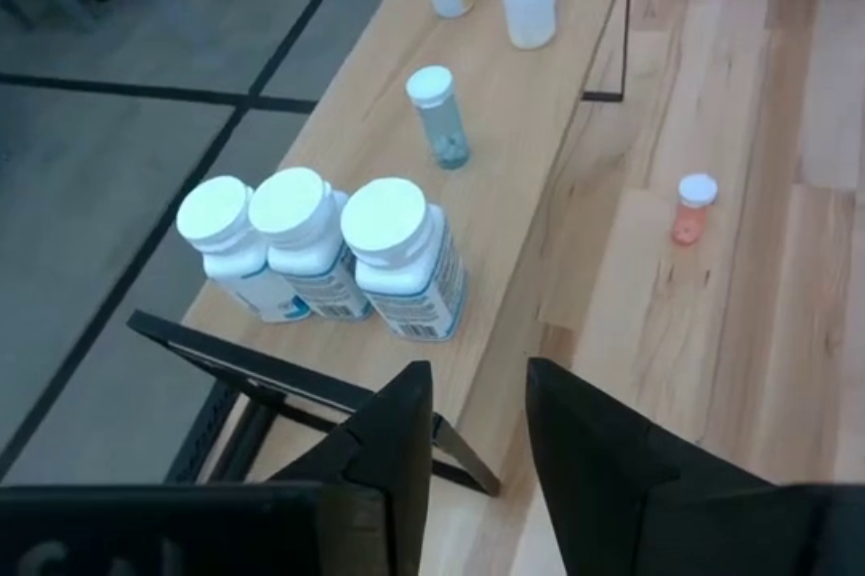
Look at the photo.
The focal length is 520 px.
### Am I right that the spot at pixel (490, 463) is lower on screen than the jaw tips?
Yes.

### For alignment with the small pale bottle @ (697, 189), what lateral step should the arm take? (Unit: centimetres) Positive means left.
-18.8

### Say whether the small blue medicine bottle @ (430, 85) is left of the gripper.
Yes.

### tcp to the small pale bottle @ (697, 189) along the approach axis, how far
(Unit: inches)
11.4

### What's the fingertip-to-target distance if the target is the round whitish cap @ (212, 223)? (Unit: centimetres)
18.6

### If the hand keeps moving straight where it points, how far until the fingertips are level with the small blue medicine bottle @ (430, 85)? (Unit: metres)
0.217

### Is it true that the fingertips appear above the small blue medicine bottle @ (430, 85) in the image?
No.

